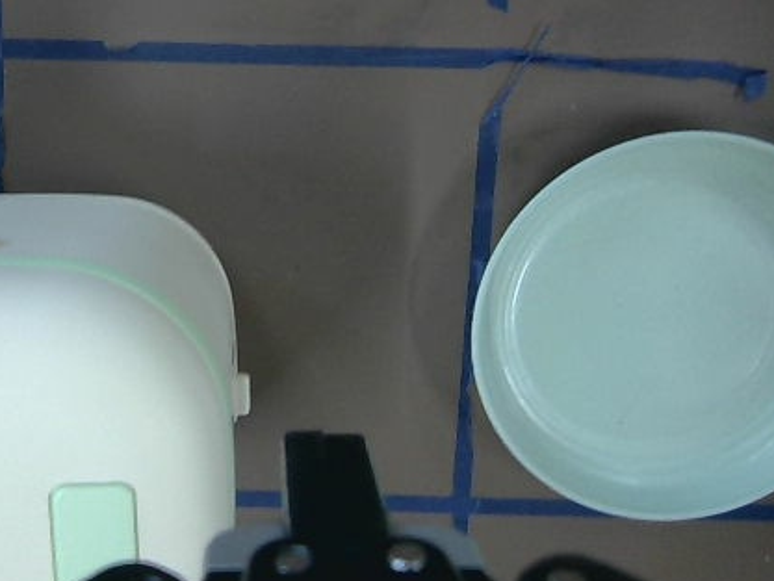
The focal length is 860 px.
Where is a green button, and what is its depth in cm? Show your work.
Position in the image: (93, 515)
Opposite edges: (52, 539), (135, 533)
Apparent size = √((135 - 52)² + (539 - 533)²) = 83 px
Physical size ≈ 2.6 cm
Distance = focal length × physical size / apparent size = 860 × 2.6 / 83 = 26.9 cm
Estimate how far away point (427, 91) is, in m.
0.42
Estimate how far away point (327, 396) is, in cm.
45.1
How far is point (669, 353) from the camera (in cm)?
43.6
